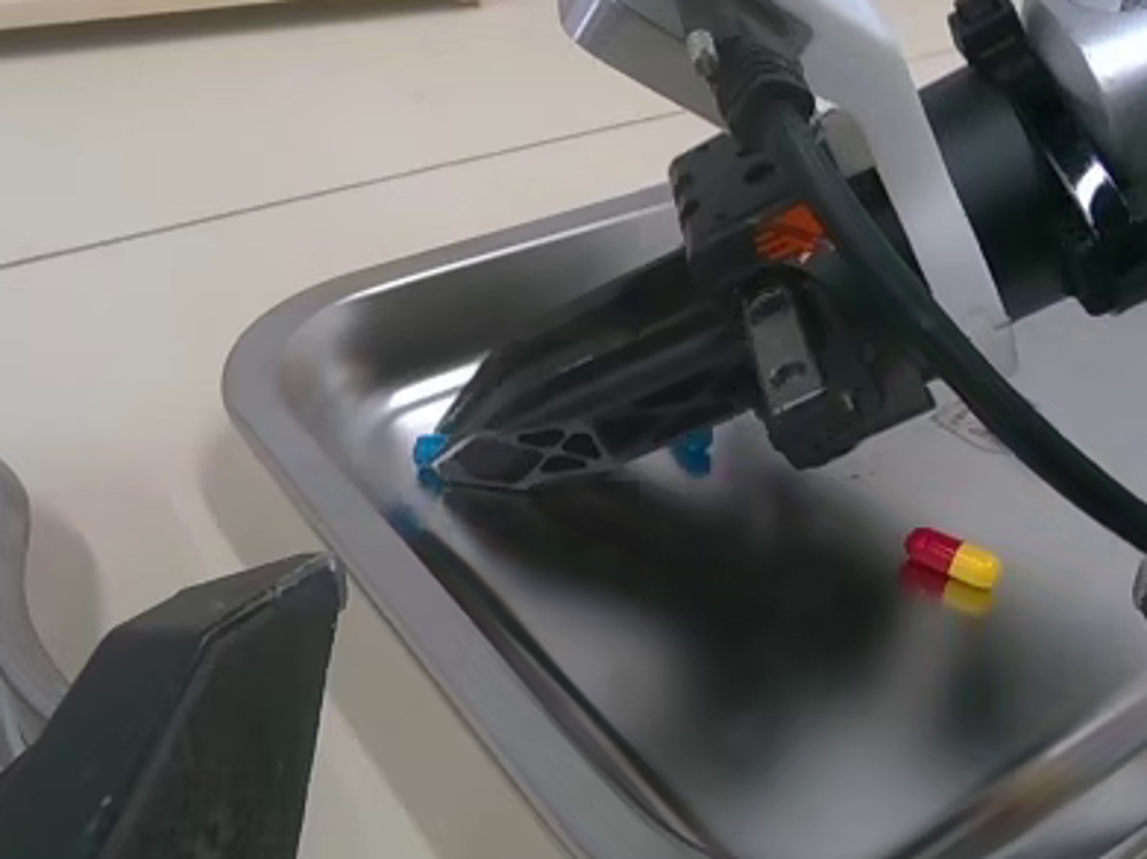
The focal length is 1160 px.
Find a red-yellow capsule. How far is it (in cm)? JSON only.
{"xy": [937, 552], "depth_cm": 22.2}
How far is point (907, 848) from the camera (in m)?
0.174
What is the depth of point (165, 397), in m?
0.276
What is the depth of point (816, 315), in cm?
19.7
